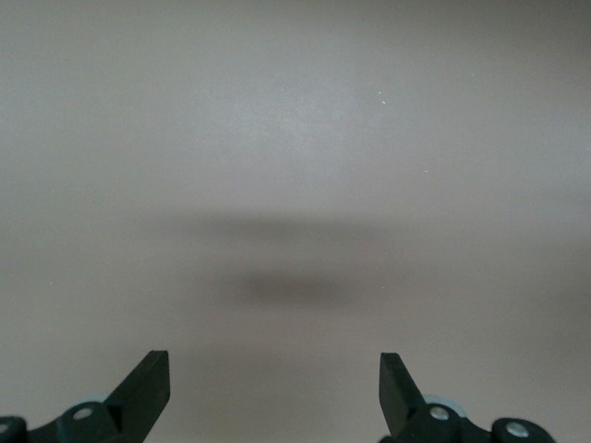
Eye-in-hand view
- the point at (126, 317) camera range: 18.8 in
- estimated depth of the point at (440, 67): 17.0 in
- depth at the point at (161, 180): 17.6 in
